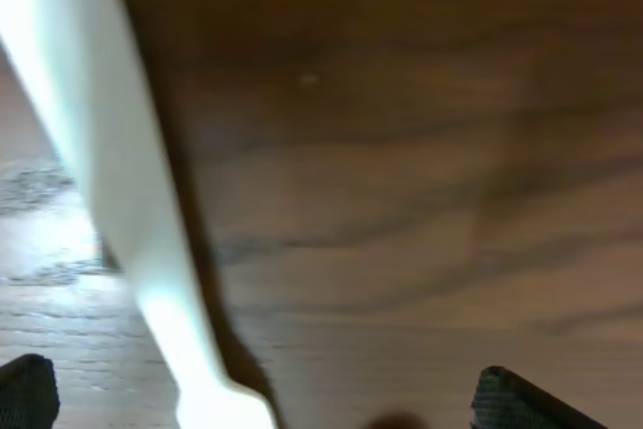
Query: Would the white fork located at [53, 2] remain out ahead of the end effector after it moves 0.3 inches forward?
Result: yep
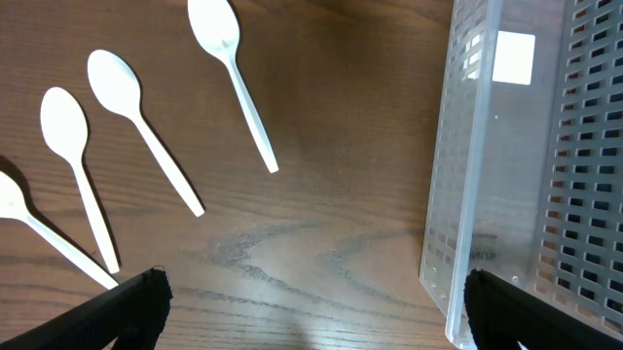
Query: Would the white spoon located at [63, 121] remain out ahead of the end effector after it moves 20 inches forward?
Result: nope
